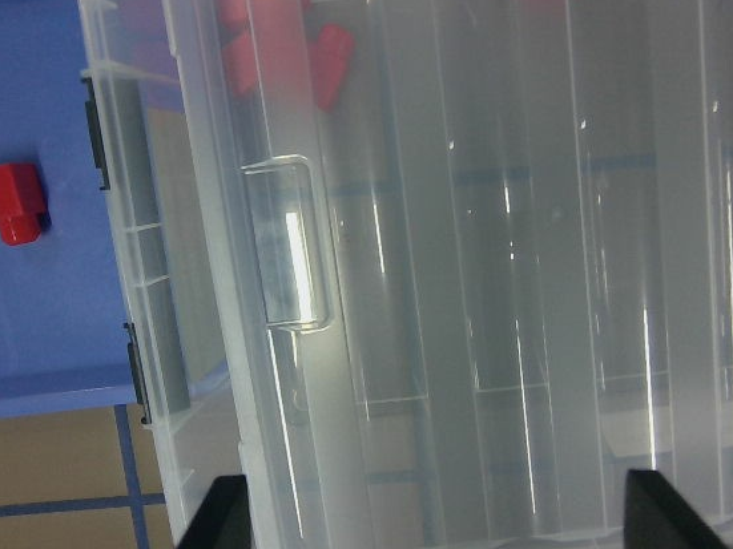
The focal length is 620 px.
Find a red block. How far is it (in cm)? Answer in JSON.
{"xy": [7, 189], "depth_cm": 43.4}
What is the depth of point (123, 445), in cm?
49.5
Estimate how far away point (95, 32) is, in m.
0.281
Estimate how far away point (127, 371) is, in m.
0.472
